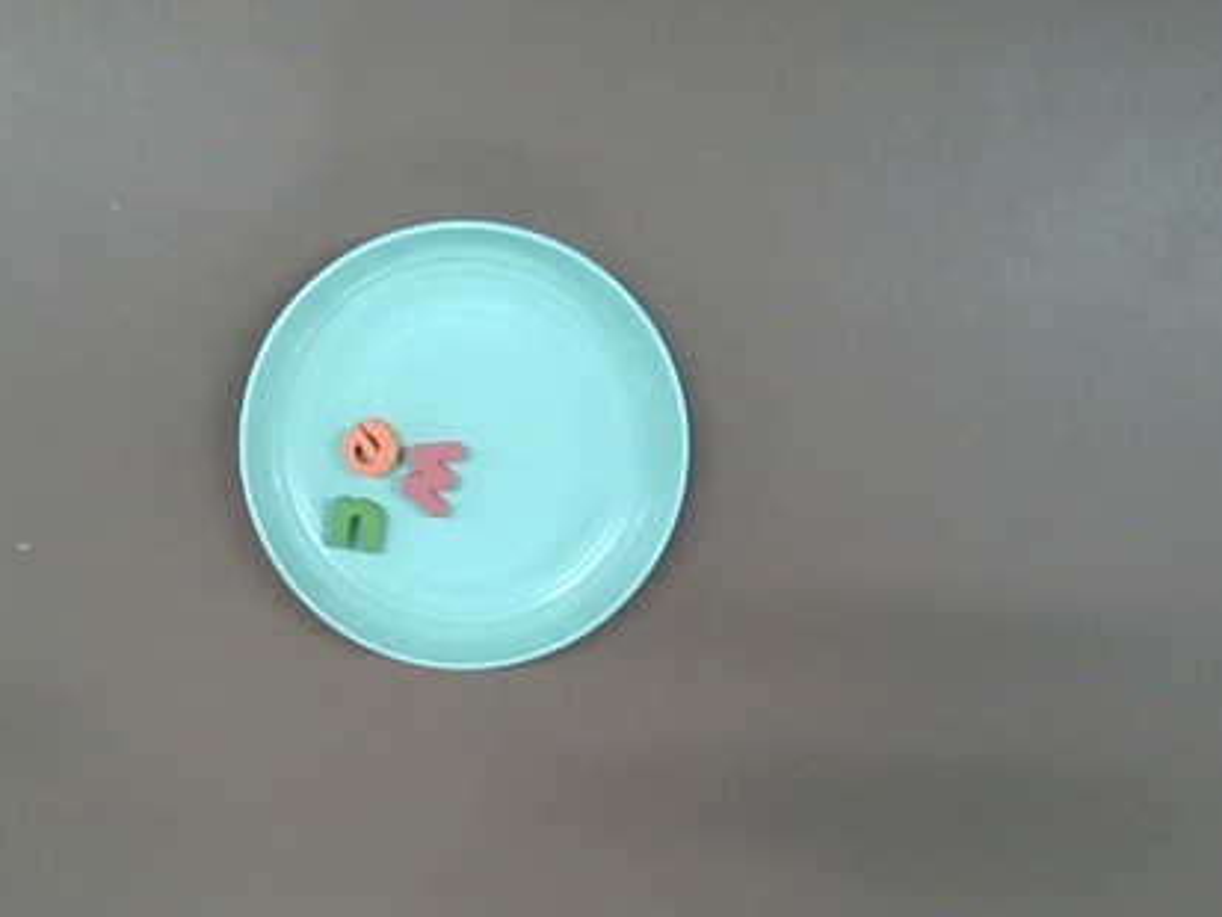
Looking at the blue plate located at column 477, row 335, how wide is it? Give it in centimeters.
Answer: 19.8 cm
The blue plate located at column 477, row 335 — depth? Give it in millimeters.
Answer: 513 mm
